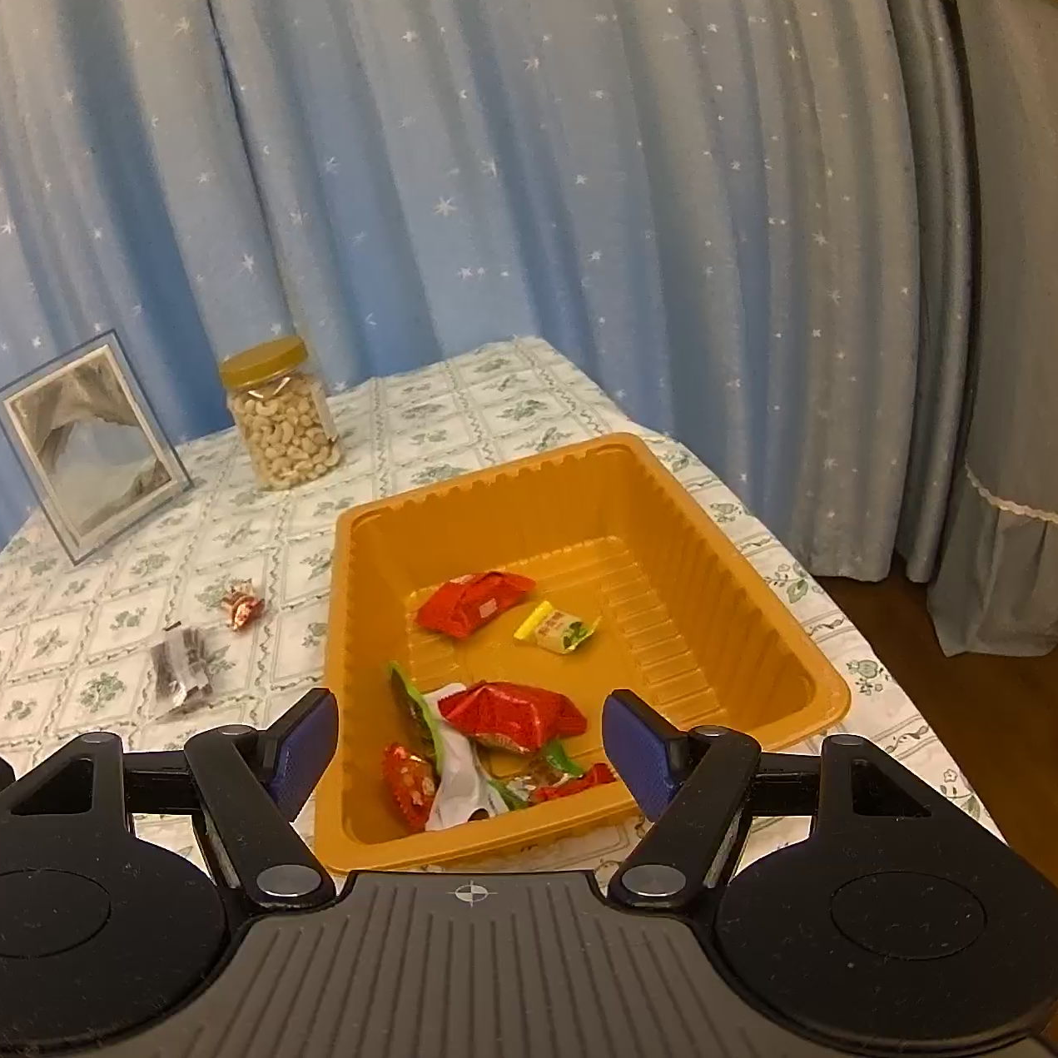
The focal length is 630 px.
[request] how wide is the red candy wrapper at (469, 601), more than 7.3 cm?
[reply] no
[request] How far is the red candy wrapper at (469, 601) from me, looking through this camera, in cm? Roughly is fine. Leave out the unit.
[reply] 38
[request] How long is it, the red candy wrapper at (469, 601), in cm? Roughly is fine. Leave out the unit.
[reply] 6
